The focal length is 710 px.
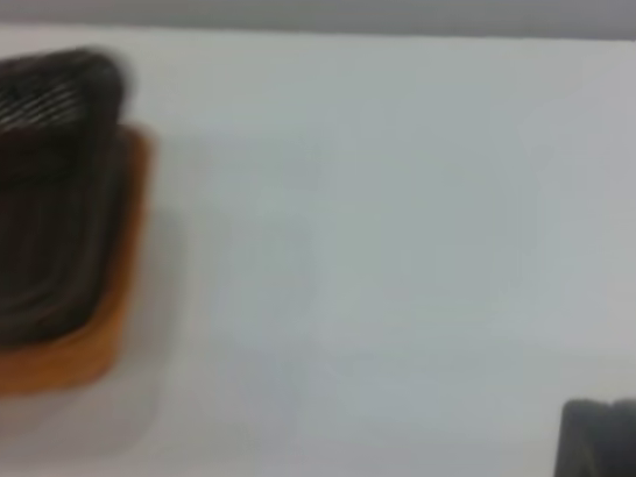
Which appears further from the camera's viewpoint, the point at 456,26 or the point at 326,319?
the point at 456,26

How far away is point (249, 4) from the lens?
81.1cm

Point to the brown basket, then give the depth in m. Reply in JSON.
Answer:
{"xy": [108, 313], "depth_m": 0.436}

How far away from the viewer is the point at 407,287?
21.08 inches

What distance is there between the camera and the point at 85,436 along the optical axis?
18.58 inches

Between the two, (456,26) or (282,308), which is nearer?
(282,308)

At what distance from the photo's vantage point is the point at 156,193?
0.615 meters

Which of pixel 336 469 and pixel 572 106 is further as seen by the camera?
pixel 572 106

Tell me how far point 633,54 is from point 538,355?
0.388 meters

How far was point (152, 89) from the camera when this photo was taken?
2.332 ft

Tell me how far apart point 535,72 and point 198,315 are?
1.360ft

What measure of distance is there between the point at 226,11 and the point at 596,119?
424 mm

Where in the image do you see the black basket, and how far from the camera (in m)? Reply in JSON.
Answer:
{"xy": [34, 198], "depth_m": 0.574}

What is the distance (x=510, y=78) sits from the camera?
701mm

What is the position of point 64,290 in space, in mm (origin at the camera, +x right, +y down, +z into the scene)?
(-139, 29, 394)

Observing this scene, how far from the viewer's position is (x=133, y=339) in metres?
0.519

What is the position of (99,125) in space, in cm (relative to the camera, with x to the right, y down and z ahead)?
(-14.2, -7.4, 47.0)

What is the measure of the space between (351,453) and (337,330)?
95 millimetres

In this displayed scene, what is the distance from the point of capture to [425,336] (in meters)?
0.505
